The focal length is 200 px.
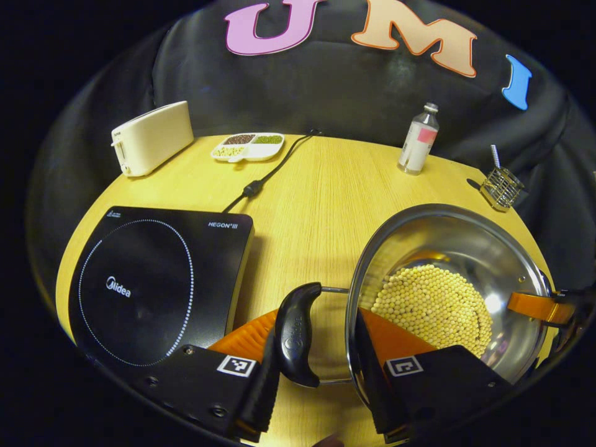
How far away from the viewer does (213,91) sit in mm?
445

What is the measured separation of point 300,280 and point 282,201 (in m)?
0.143

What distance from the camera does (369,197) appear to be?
0.306 meters

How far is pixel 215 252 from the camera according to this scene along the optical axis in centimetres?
17.1

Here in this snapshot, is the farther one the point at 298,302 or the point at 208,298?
the point at 208,298

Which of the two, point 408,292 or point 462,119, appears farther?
point 462,119

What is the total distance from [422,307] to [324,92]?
0.548 meters

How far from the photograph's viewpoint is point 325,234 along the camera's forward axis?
249 millimetres

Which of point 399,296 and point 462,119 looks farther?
point 462,119

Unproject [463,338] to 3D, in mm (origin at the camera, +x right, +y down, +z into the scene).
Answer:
(167, 139, 117)

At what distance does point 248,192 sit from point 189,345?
254 mm

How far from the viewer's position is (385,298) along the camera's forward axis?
6.56 inches

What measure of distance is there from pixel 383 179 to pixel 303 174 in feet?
0.500

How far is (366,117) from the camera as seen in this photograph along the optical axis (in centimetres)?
43.3

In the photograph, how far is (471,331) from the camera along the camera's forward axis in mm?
119

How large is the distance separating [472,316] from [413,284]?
0.311ft

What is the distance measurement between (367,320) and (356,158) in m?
0.388

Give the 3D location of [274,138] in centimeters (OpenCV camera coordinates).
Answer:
(-6.2, -23.5, 44.2)

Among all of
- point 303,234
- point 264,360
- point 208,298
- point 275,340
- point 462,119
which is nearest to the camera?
point 264,360

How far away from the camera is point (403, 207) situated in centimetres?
29.0

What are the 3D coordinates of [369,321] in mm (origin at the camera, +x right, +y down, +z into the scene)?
(42, 69, 103)

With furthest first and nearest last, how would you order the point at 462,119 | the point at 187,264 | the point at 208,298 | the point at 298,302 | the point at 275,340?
1. the point at 462,119
2. the point at 187,264
3. the point at 208,298
4. the point at 298,302
5. the point at 275,340

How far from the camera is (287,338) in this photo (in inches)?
3.58
